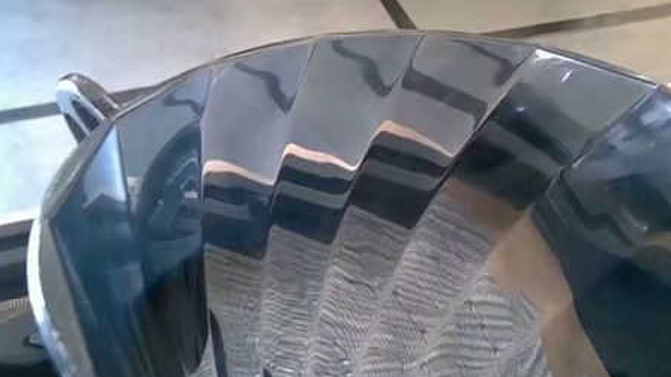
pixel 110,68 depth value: 1.740 metres
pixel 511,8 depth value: 1.991 metres
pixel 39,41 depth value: 1.865 metres
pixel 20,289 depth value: 0.190 metres
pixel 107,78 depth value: 1.700 metres
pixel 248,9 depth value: 1.991 metres
